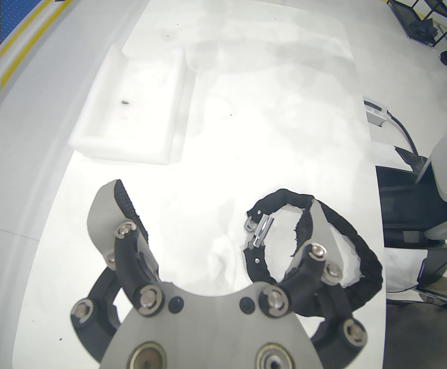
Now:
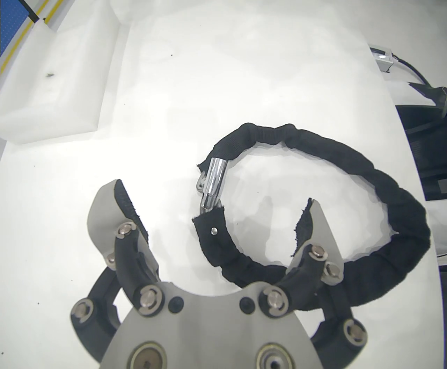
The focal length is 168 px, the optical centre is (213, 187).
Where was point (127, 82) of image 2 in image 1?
[193, 129]
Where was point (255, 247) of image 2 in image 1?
[278, 273]
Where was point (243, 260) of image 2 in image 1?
[273, 282]
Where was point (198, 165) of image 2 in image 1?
[247, 212]
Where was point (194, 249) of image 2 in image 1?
[238, 269]
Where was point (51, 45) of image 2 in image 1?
[123, 70]
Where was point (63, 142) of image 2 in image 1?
[136, 167]
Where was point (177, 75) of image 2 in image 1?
[234, 134]
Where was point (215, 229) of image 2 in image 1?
[257, 259]
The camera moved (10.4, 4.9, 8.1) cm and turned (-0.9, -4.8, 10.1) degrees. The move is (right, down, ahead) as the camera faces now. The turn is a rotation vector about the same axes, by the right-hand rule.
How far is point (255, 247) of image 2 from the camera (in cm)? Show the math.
Same point in image 1: (278, 273)
Lens distortion: small
Corrected for the turn = (278, 273) rotated by (0.9, 4.8, -10.1) degrees = (309, 259)
Shift in x = 309 - 255 = 54 px
Pixels from centre = 309 - 213 = 96 px
Depth = (focal length * move right - pixels from centre * move ahead) / shift = (168 * 10.4 - 96 * 8.1) / 54 = (1747.2 - 777.6) / 54 = 969.6 / 54 = 18.0 cm
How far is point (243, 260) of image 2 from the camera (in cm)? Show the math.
Same point in image 1: (273, 282)
Lens distortion: small
Corrected for the turn = (273, 282) rotated by (0.9, 4.8, -10.1) degrees = (305, 269)
Shift in x = 305 - 243 = 62 px
Pixels from centre = 305 - 213 = 92 px
Depth = (focal length * move right - pixels from centre * move ahead) / shift = (168 * 10.4 - 92 * 8.1) / 62 = (1747.2 - 745.2) / 62 = 1002 / 62 = 16.2 cm
